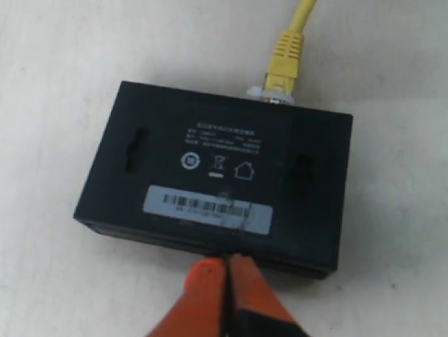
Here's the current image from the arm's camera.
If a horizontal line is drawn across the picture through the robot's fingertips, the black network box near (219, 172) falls above it.
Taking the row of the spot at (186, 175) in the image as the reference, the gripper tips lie below it.
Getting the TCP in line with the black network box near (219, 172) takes 3 mm left and 28 mm up.
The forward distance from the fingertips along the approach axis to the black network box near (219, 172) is 17 mm.
